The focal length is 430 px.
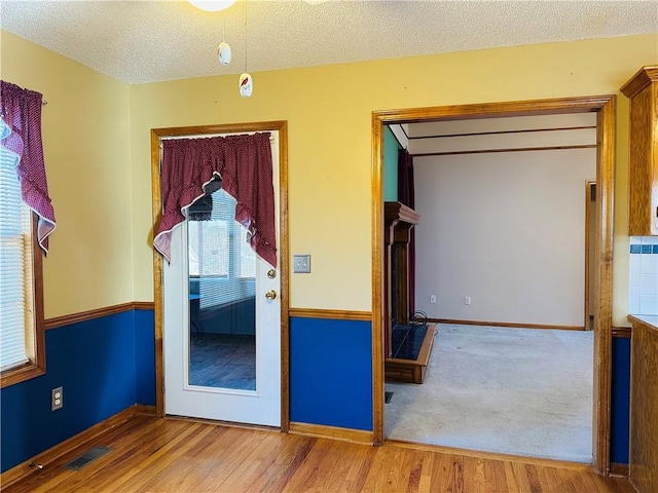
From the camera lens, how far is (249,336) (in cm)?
297

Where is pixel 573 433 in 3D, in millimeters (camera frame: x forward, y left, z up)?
(2871, -1631, -1253)

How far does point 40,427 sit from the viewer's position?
2465 millimetres

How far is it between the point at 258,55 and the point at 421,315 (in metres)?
4.64

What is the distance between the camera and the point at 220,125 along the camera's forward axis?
9.66ft

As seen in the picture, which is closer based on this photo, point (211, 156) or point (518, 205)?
point (211, 156)

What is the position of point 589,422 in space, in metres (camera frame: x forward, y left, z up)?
(3.04, -1.85, -1.25)

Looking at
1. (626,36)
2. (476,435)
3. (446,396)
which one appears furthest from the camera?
(446,396)

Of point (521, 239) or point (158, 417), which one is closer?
point (158, 417)

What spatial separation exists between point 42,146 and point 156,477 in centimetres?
196

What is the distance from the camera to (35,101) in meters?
2.37

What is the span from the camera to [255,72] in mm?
2865

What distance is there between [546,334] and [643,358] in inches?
148

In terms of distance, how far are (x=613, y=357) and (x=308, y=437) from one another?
187 cm

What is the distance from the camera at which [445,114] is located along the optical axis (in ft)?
8.46

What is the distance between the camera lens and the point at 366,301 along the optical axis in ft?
8.95

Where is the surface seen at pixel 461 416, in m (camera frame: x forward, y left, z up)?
(3.16, -0.97, -1.25)

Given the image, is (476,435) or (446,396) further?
(446,396)

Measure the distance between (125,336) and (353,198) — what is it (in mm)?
1917

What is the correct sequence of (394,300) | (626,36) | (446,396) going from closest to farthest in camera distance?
(626,36)
(446,396)
(394,300)

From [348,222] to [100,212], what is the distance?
5.49 feet

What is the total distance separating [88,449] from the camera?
8.68ft

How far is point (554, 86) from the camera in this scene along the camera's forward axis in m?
2.43
